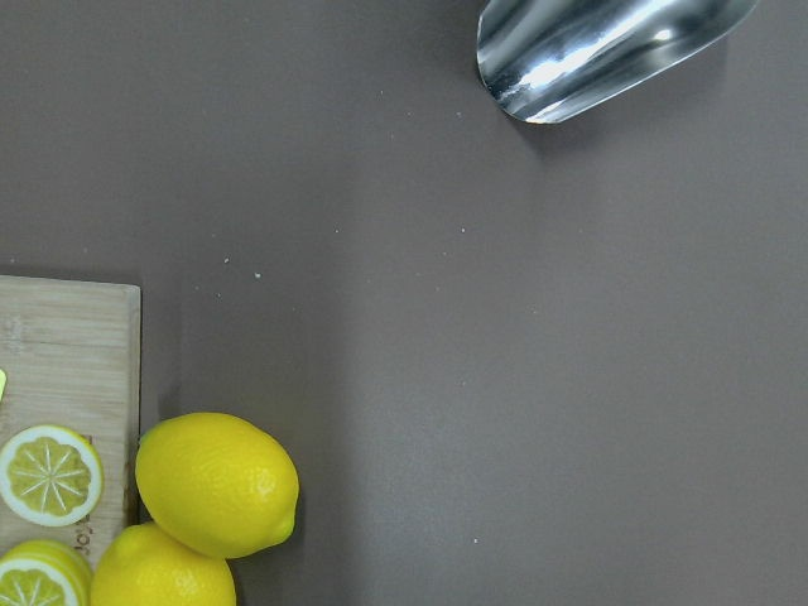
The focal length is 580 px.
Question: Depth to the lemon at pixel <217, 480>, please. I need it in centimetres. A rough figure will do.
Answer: 28 centimetres.

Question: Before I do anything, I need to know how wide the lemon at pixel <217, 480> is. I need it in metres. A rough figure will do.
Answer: 0.08 metres.

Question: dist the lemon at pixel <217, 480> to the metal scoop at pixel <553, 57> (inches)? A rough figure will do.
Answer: 11 inches.

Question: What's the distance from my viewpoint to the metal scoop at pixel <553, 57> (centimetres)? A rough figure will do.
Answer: 30 centimetres.

